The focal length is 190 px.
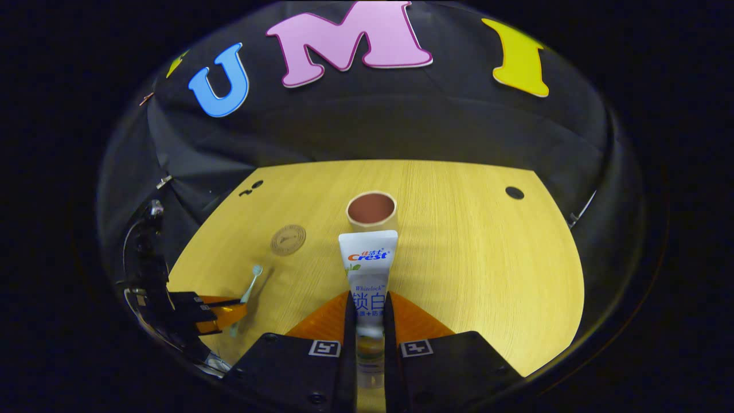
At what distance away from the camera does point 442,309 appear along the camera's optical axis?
22.4cm

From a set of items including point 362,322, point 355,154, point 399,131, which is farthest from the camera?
point 355,154

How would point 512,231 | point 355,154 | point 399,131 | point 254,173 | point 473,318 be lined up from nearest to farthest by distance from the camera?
point 473,318, point 512,231, point 399,131, point 355,154, point 254,173

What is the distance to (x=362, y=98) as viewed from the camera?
37.7cm

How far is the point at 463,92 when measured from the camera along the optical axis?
0.979 ft

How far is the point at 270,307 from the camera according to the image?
263mm

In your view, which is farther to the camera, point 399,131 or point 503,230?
point 399,131

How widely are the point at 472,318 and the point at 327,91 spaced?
1.992 feet

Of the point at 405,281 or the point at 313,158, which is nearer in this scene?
the point at 405,281

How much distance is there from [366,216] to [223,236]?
466 millimetres

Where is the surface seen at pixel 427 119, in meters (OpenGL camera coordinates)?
(0.151, 0.265, -0.397)

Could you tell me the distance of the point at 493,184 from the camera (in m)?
0.409

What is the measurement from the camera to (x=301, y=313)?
0.829 ft

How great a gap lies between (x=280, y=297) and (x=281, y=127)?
54.9 cm

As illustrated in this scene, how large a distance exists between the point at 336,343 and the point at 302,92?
1.802 ft

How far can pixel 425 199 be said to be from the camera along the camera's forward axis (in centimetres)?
41.4

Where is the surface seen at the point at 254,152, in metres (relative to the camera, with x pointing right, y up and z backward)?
(-0.464, 0.277, -0.623)

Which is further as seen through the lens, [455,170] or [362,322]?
[455,170]

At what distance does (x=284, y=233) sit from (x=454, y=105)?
0.542 meters

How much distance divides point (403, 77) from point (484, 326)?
556 mm

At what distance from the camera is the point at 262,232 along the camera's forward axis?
0.427 metres

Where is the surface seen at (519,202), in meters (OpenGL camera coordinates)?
(0.378, 0.025, -0.345)

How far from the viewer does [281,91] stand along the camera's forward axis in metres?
0.365
